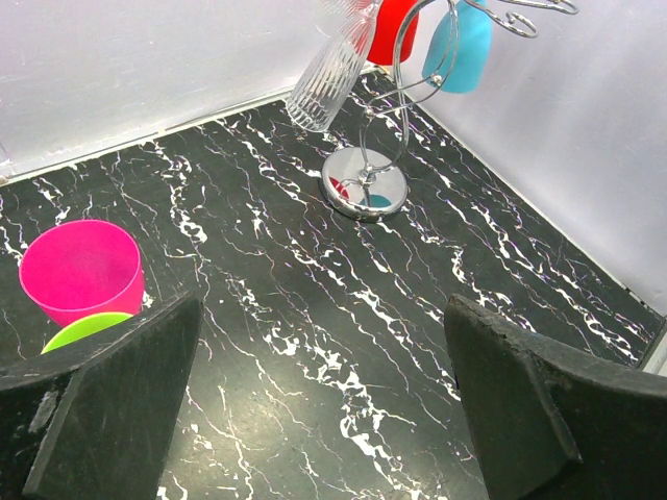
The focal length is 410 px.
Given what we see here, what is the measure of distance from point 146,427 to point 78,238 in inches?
11.39

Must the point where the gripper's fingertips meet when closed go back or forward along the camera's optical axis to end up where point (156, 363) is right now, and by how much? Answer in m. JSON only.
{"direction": "back", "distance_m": 0.037}

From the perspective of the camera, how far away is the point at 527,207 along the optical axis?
73.5cm

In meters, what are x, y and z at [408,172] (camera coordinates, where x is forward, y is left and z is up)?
(0.710, -0.142, 0.139)

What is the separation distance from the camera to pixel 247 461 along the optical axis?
16.15 inches

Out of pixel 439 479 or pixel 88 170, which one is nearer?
pixel 439 479

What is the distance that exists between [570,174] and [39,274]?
77.4 cm

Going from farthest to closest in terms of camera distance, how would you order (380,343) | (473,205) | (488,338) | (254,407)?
(473,205)
(380,343)
(254,407)
(488,338)

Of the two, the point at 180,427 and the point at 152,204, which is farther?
the point at 152,204

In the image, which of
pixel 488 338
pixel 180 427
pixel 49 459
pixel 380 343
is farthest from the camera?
pixel 380 343

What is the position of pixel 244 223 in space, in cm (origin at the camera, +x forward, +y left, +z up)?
(57.1, 11.4, 4.0)

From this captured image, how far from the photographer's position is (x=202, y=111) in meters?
0.669

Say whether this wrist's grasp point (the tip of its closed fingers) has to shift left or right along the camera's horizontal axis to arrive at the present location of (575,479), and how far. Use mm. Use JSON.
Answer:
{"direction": "right", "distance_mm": 47}

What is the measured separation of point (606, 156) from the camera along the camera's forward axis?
653 millimetres

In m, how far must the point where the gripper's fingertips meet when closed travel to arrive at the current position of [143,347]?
0.064

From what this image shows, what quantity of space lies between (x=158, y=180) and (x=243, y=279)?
0.646ft

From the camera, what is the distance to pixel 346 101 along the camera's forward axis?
30.77 inches

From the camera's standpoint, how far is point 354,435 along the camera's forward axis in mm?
449

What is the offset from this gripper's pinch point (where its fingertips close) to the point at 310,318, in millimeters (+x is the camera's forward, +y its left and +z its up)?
(366, 18, -64)

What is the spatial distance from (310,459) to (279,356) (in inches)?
4.54

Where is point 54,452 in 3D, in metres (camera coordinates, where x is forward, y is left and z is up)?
(0.071, 0.047, -0.035)

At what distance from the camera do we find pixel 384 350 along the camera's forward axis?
0.514 meters

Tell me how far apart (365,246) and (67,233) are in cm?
37.9

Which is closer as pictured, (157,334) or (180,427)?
(157,334)

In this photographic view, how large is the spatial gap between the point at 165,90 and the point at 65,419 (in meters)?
0.632

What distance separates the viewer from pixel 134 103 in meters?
0.591

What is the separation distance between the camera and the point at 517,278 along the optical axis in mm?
634
